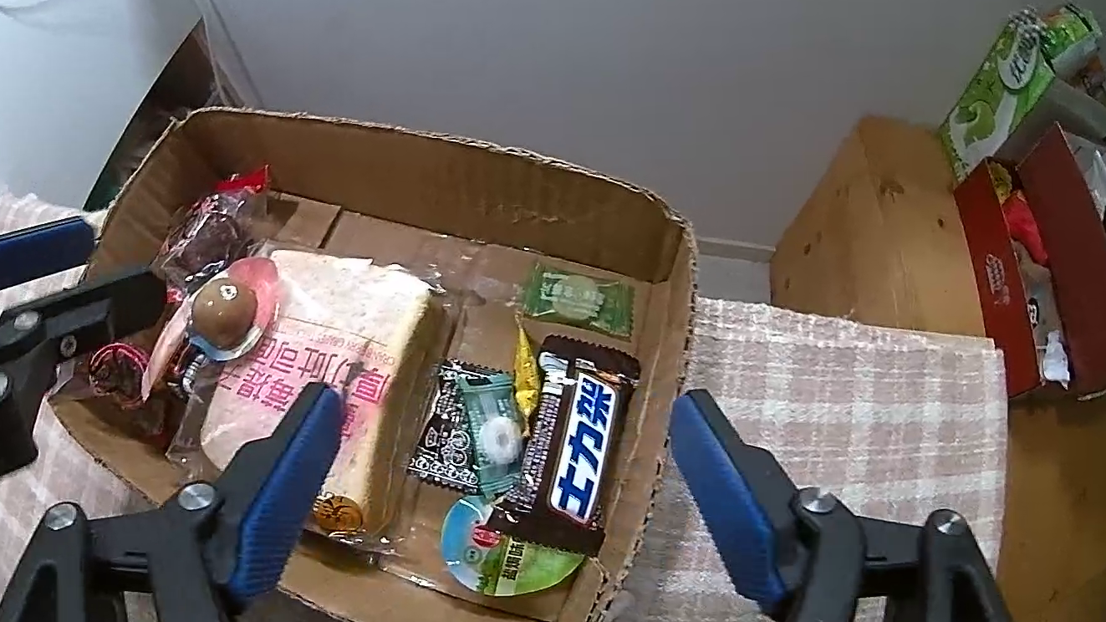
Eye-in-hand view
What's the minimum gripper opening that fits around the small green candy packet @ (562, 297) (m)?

About 0.022 m

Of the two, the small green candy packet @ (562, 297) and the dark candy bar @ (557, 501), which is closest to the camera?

The dark candy bar

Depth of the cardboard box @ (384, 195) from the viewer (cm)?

About 23.8 cm

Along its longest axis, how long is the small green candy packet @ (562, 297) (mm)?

About 48 mm

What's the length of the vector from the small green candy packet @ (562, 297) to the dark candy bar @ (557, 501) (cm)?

About 8.8 cm

